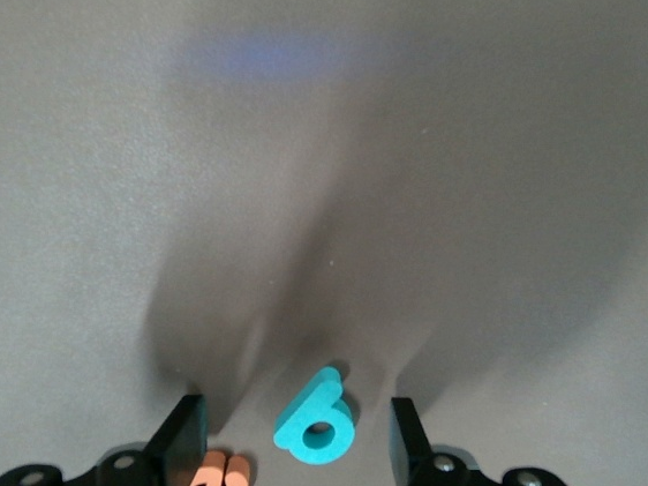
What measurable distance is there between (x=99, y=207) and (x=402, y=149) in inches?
3.60

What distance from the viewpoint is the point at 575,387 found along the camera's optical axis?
0.161 meters

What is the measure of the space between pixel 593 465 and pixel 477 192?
12.4 cm

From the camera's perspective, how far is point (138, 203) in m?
0.133

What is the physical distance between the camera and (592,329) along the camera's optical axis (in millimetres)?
154

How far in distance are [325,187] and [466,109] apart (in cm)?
4.7

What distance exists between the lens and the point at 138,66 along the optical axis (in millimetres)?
123

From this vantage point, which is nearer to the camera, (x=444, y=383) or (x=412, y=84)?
(x=412, y=84)

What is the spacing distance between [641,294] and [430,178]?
88mm

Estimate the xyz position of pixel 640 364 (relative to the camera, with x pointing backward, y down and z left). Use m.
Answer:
(-0.160, 0.045, -0.116)

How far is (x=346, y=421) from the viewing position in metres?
0.150

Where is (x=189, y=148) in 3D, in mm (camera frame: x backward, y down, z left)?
(-129, -27, 39)

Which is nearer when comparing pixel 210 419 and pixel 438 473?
pixel 438 473

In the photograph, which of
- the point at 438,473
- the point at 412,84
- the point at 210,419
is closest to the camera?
the point at 438,473

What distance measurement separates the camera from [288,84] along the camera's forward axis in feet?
0.414

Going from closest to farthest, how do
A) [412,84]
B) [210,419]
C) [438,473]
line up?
[438,473] < [412,84] < [210,419]

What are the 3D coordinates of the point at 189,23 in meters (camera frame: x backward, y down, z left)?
(-0.121, -0.059, 0.036)

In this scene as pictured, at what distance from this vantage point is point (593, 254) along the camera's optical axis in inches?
5.76

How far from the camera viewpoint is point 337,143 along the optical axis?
0.431 ft

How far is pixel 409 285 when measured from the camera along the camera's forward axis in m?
0.145

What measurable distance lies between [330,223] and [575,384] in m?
0.110

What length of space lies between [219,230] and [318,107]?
0.047m
